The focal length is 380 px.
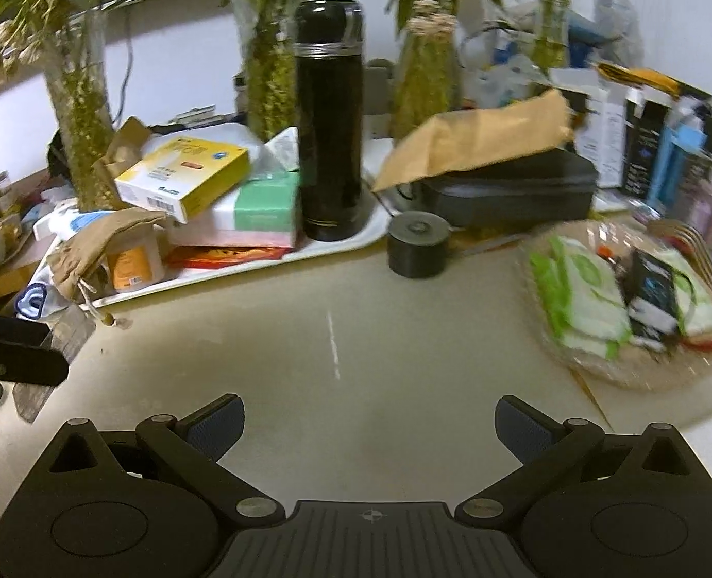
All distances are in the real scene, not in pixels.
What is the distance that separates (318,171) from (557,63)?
0.489 meters

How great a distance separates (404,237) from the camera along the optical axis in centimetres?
33.8

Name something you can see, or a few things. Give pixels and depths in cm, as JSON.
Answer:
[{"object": "black case", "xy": [510, 190], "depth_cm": 34.4}]

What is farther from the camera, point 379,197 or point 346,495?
point 379,197

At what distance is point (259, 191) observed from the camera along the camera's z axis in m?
0.363

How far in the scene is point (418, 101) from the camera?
503mm

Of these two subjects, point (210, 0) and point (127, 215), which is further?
point (210, 0)

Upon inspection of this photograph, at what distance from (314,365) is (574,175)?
323 mm

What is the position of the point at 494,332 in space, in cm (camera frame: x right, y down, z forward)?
(11.2, 3.5, 29.7)

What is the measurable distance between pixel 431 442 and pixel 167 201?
291 millimetres

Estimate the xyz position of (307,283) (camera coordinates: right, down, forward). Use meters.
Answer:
(-0.044, -0.005, 0.349)

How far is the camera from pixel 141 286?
31.4cm

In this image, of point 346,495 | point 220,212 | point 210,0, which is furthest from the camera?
point 210,0

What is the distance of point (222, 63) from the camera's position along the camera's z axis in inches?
31.25

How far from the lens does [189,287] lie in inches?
13.75

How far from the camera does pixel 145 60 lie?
743 mm

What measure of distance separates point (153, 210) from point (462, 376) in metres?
0.310

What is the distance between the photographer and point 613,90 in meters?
0.400
